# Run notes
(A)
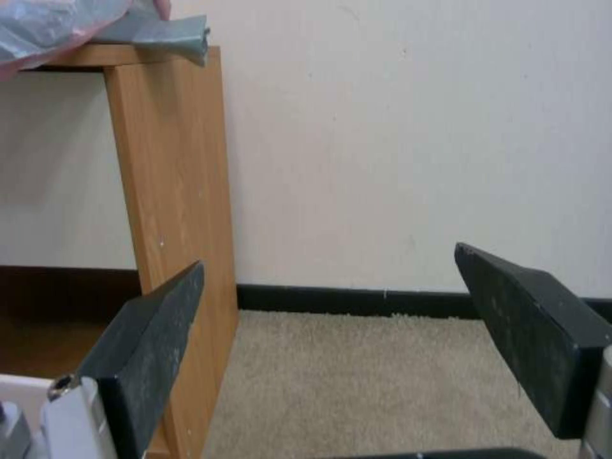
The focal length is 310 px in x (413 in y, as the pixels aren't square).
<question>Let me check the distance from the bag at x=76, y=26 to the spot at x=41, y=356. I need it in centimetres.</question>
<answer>Roughly 48.7cm.</answer>
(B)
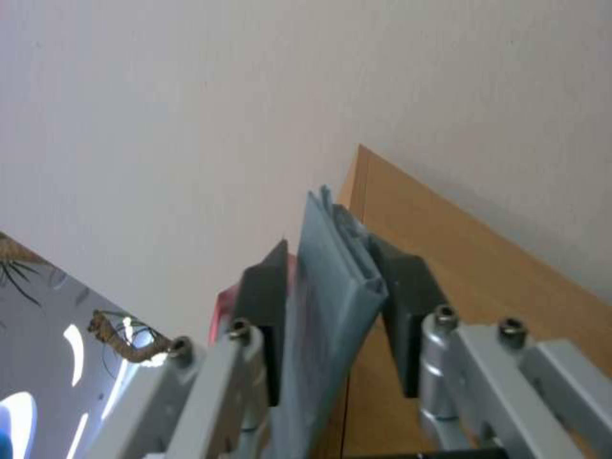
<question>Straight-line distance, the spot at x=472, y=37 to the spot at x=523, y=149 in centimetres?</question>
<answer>Roughly 11.9cm.</answer>
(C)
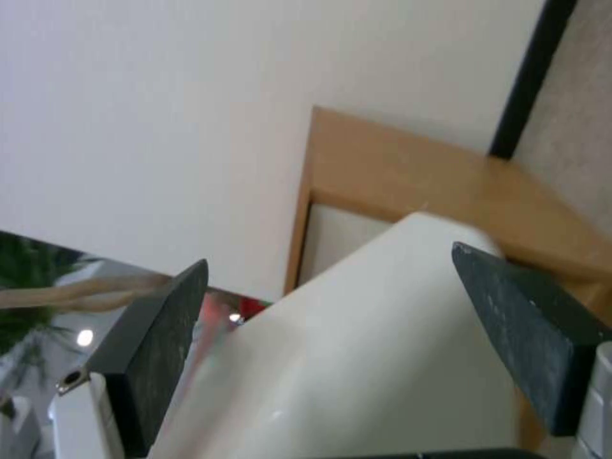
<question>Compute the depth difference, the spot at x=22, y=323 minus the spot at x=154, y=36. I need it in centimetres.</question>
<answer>Roughly 74.9cm.</answer>
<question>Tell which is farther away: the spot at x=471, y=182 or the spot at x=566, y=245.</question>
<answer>The spot at x=471, y=182.</answer>
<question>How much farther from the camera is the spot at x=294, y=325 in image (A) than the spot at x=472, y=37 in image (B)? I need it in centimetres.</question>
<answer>42.5cm.</answer>
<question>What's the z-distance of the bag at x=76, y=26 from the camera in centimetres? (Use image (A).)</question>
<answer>Roughly 25.2cm.</answer>
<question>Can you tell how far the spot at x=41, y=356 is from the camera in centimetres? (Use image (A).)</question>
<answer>Roughly 53.4cm.</answer>
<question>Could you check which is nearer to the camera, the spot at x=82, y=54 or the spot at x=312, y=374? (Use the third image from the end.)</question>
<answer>The spot at x=82, y=54.</answer>
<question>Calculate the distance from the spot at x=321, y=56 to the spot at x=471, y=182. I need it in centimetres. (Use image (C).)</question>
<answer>Roughly 34.8cm.</answer>
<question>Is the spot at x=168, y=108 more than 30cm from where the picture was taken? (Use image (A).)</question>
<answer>Yes.</answer>
